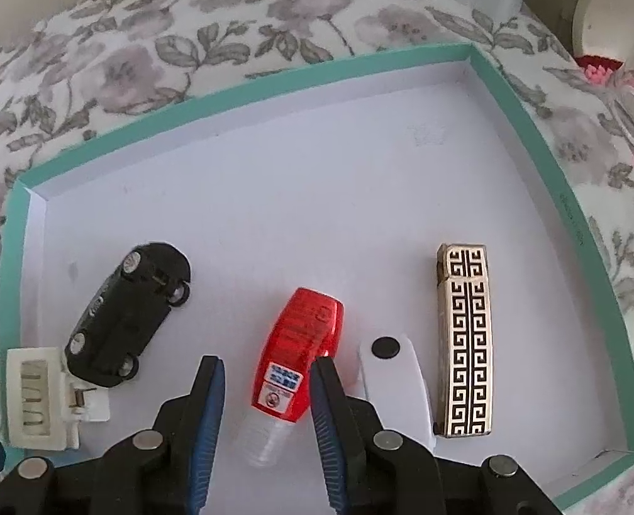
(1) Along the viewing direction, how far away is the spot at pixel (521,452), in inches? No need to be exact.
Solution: approx. 6in
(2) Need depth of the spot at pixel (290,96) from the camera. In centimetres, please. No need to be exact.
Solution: approx. 20cm
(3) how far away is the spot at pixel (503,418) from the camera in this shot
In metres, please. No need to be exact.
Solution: approx. 0.15m
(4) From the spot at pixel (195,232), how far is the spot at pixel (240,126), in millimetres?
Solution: approx. 68mm
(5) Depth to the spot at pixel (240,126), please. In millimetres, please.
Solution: approx. 210mm
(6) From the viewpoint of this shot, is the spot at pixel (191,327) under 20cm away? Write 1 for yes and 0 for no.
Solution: 1
